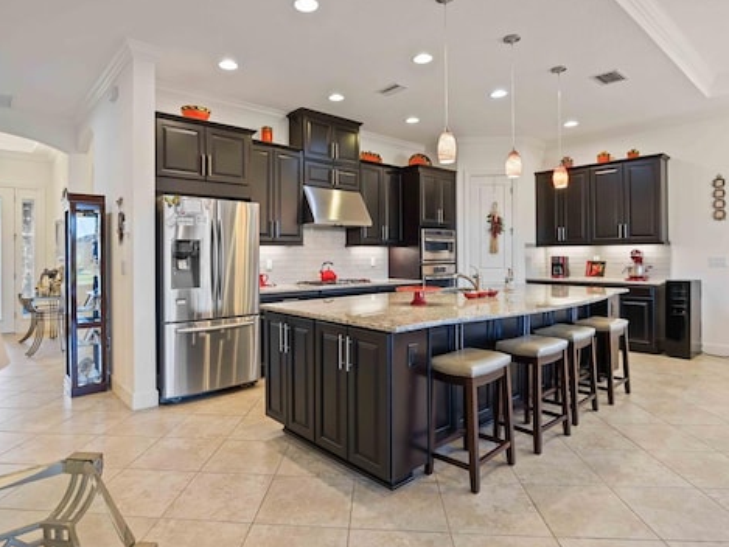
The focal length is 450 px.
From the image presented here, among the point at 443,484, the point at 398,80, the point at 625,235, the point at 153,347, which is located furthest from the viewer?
the point at 625,235

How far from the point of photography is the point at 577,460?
9.34ft

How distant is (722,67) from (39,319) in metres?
8.73

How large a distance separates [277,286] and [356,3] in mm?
3020

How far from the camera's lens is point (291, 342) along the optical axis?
2.96 m

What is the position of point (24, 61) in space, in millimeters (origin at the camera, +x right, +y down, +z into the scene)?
(-2941, -1832, 3605)

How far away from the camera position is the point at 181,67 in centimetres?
386

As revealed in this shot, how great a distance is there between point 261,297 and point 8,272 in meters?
5.42

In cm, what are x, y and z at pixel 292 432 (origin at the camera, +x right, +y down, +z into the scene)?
(-50, 107, 305)

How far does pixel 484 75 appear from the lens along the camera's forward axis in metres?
4.32

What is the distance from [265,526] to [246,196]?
3.11m

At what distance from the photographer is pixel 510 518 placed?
2.21m

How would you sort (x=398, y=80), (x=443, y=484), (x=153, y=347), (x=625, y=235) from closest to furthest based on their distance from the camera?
(x=443, y=484) → (x=153, y=347) → (x=398, y=80) → (x=625, y=235)

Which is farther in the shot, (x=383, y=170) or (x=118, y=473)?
(x=383, y=170)

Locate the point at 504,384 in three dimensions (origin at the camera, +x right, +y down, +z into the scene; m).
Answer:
(0.82, 0.65, 2.75)

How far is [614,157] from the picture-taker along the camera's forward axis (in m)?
6.49

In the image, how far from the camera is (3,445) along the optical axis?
2903mm

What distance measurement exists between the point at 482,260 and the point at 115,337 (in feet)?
16.3

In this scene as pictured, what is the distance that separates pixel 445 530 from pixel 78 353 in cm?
357

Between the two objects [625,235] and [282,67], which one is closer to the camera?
[282,67]

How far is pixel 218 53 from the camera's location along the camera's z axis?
363 cm

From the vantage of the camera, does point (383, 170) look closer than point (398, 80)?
No

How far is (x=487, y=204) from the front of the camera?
22.3 feet
